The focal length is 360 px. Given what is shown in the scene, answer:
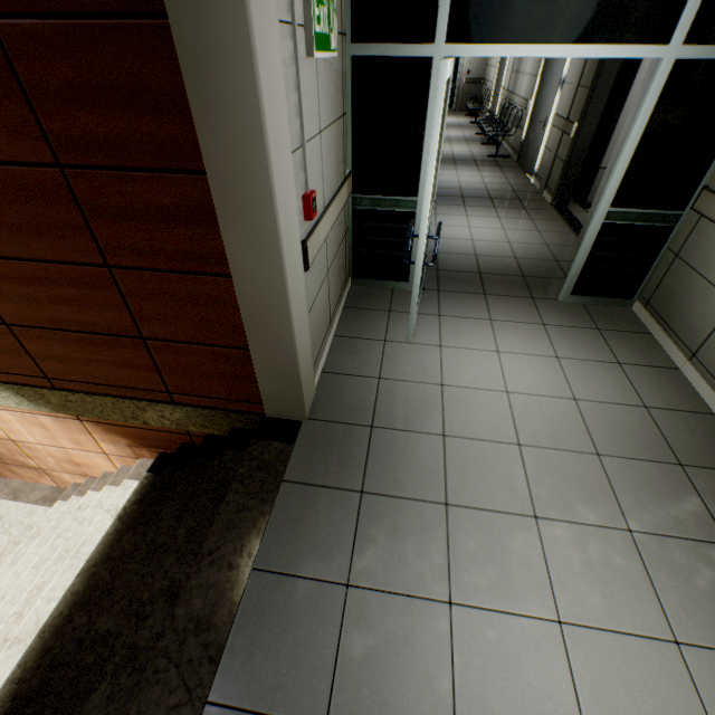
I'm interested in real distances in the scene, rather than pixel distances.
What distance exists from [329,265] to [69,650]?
2.91 metres

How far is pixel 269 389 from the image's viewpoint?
239 cm

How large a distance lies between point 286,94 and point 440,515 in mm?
2305

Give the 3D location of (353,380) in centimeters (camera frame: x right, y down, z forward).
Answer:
(-3, 18, 288)

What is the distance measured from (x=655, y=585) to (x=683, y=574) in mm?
182

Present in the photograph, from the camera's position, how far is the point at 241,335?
216 centimetres

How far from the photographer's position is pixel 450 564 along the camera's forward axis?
185cm

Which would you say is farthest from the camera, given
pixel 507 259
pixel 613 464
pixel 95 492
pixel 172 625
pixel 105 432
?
pixel 507 259

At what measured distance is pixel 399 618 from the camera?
5.49 feet

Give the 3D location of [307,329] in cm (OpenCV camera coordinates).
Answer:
(-33, -19, 234)

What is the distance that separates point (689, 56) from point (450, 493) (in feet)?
11.2

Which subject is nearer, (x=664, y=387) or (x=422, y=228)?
(x=422, y=228)

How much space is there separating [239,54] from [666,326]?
3841 mm

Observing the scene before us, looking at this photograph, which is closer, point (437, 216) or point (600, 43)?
point (600, 43)

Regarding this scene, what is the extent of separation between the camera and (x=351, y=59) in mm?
2793

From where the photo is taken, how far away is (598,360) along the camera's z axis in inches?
121

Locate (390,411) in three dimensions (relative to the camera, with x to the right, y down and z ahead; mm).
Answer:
(243, 399, 2631)

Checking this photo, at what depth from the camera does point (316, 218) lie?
7.90 ft

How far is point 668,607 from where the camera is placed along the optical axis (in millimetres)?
1711

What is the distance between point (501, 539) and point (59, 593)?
299 centimetres

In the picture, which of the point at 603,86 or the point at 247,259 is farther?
the point at 603,86

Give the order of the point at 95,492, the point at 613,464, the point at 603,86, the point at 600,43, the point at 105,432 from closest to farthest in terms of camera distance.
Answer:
the point at 613,464 → the point at 600,43 → the point at 105,432 → the point at 95,492 → the point at 603,86

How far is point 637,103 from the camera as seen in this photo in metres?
3.70
